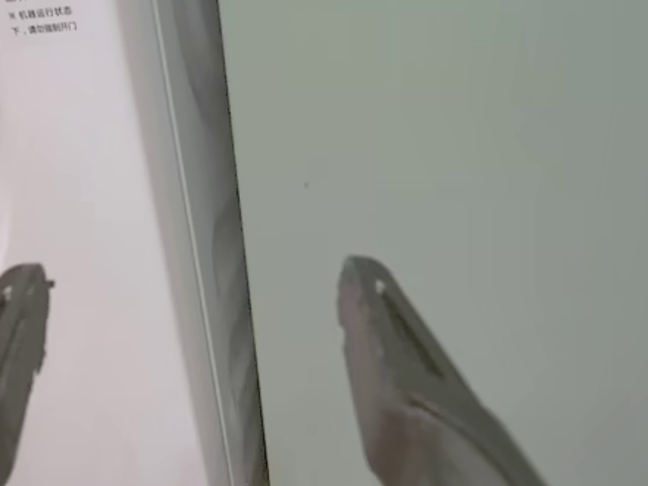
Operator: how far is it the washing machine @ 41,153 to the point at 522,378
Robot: 267 millimeters
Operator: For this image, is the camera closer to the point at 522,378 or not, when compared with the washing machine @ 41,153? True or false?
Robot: false
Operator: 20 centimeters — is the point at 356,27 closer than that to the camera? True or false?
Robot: false
